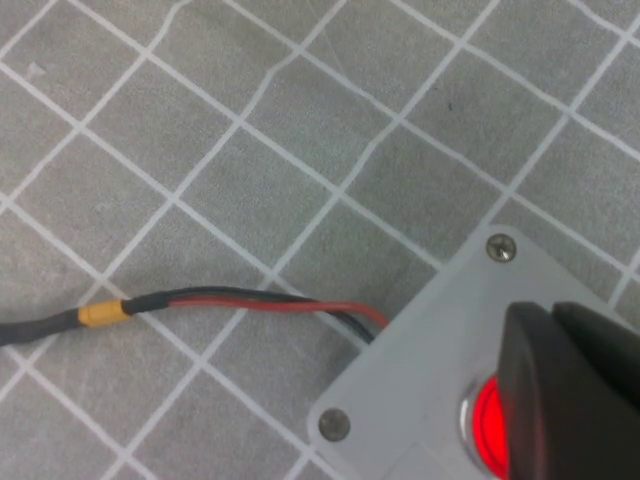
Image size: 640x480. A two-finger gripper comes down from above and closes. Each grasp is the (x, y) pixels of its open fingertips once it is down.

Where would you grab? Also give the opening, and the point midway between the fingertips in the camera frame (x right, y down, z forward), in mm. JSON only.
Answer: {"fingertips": [[113, 273], [123, 353]], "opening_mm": 30, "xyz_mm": [-70, 24, 221]}

